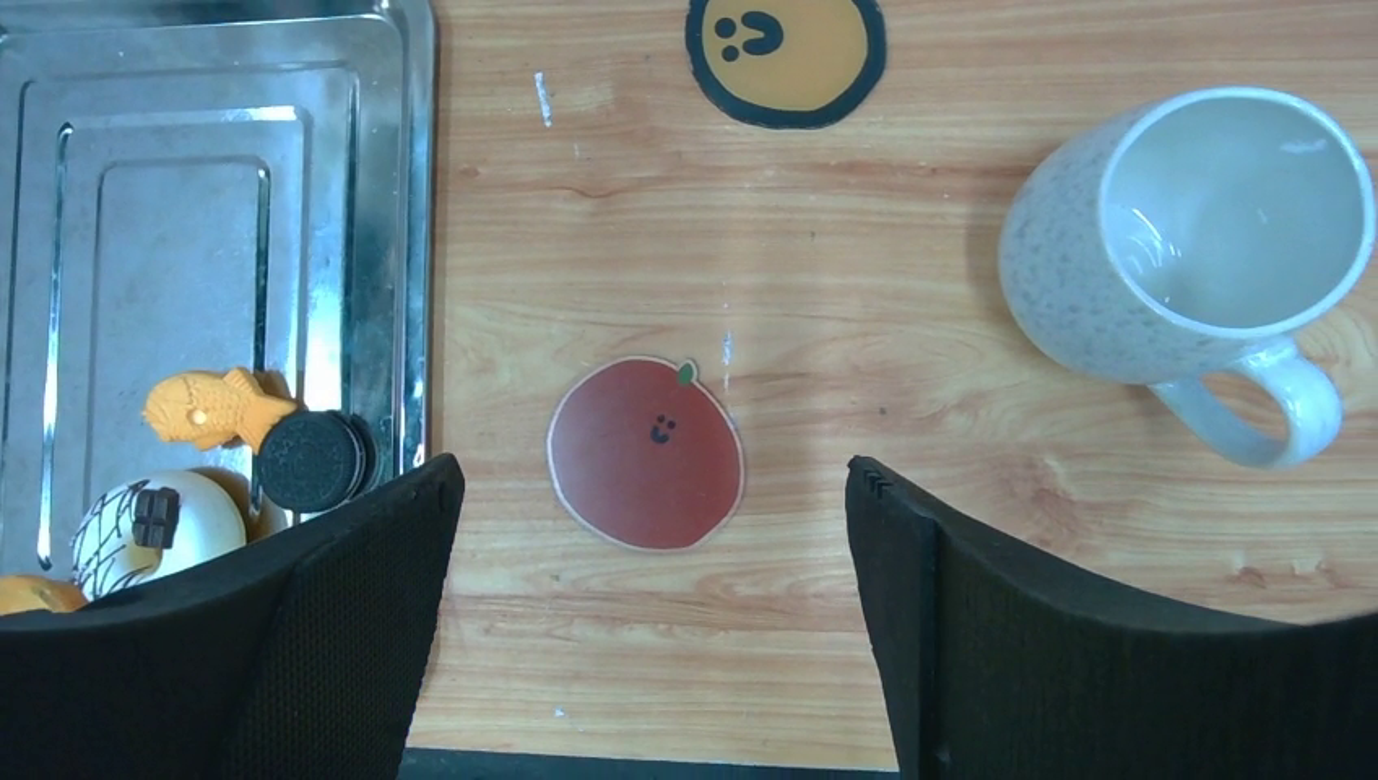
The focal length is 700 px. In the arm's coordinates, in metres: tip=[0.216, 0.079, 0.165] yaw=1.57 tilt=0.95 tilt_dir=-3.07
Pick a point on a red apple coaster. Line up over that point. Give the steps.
Red apple coaster: pixel (644, 446)
Spot straight below the gripper: (703, 461)
Gap right in the picture ~ -0.027 m
Gap up in the picture ~ 0.007 m
Picture right, in the arm's axes = (cos(yaw), sin(yaw)) = (cos(1.57), sin(1.57)) = (0.001, 1.000)
Picture up, in the arm's axes = (-sin(yaw), cos(yaw)) = (-1.000, 0.001)
Move = gap right * picture right + gap up * picture up = -0.027 * (0.001, 1.000) + 0.007 * (-1.000, 0.001) = (-0.007, -0.027) m
New position = tip + move = (0.216, 0.079) + (-0.007, -0.027) = (0.209, 0.052) m
Distance to move = sqrt((-0.007)**2 + (-0.027)**2) = 0.028 m
Lined up already (within 0.02 m)? 0.028 >= 0.02, so no
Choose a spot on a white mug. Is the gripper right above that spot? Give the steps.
White mug: pixel (1188, 231)
Spot straight below the gripper: (703, 461)
Gap right in the picture ~ 0.194 m
Gap up in the picture ~ 0.092 m
Picture right, in the arm's axes = (cos(yaw), sin(yaw)) = (cos(1.57), sin(1.57)) = (0.001, 1.000)
Picture up, in the arm's axes = (-sin(yaw), cos(yaw)) = (-1.000, 0.001)
Move = gap right * picture right + gap up * picture up = 0.194 * (0.001, 1.000) + 0.092 * (-1.000, 0.001) = (-0.092, 0.194) m
New position = tip + move = (0.216, 0.079) + (-0.092, 0.194) = (0.124, 0.273) m
Distance to move = sqrt((-0.092)**2 + 0.194**2) = 0.215 m
Lined up (within 0.02 m)? 0.215 >= 0.02, so no
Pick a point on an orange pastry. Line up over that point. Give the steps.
Orange pastry: pixel (208, 410)
Spot straight below the gripper: (703, 461)
Gap right in the picture ~ -0.222 m
Gap up in the picture ~ 0.022 m
Picture right, in the arm's axes = (cos(yaw), sin(yaw)) = (cos(1.57), sin(1.57)) = (0.001, 1.000)
Picture up, in the arm's axes = (-sin(yaw), cos(yaw)) = (-1.000, 0.001)
Move = gap right * picture right + gap up * picture up = -0.222 * (0.001, 1.000) + 0.022 * (-1.000, 0.001) = (-0.022, -0.222) m
New position = tip + move = (0.216, 0.079) + (-0.022, -0.222) = (0.194, -0.143) m
Distance to move = sqrt((-0.022)**2 + (-0.222)**2) = 0.223 m
Lined up already (within 0.02 m)? 0.223 >= 0.02, so no
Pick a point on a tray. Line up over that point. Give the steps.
Tray: pixel (216, 122)
Spot straight below the gripper: (703, 461)
Gap right in the picture ~ -0.235 m
Gap up in the picture ~ 0.161 m
Picture right, in the arm's axes = (cos(yaw), sin(yaw)) = (cos(1.57), sin(1.57)) = (0.001, 1.000)
Picture up, in the arm's axes = (-sin(yaw), cos(yaw)) = (-1.000, 0.001)
Move = gap right * picture right + gap up * picture up = -0.235 * (0.001, 1.000) + 0.161 * (-1.000, 0.001) = (-0.161, -0.235) m
New position = tip + move = (0.216, 0.079) + (-0.161, -0.235) = (0.055, -0.156) m
Distance to move = sqrt((-0.161)**2 + (-0.235)**2) = 0.285 m
Lined up already (within 0.02 m)? 0.285 >= 0.02, so no
